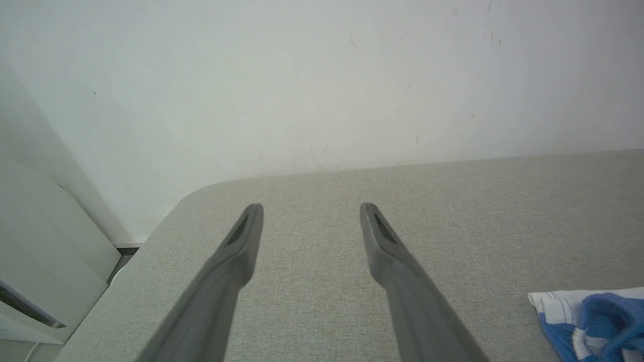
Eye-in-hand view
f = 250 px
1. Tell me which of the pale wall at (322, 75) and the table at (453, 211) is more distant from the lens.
pale wall
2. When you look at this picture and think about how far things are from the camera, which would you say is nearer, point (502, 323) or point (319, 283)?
point (502, 323)
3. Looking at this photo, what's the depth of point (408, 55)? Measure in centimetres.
50.9
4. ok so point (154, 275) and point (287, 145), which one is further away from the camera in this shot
point (287, 145)
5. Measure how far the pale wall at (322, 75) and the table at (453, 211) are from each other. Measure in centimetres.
38.4
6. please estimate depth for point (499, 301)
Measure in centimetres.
22.9
